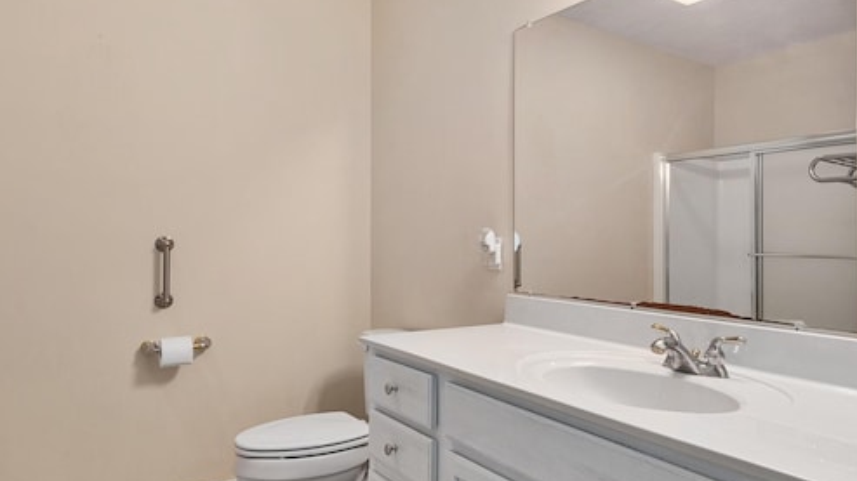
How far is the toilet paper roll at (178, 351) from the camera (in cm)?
226.8
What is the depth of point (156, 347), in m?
2.271
